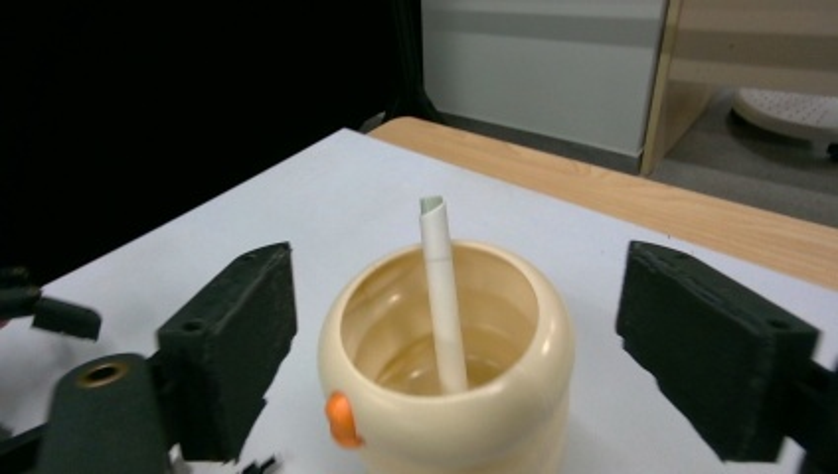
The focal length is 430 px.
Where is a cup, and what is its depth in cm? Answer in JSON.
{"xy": [487, 429], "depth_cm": 13.8}
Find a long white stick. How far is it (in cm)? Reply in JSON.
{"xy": [435, 216], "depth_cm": 18.8}
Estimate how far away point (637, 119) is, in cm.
136.2
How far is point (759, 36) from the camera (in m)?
1.073
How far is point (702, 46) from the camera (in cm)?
116.2
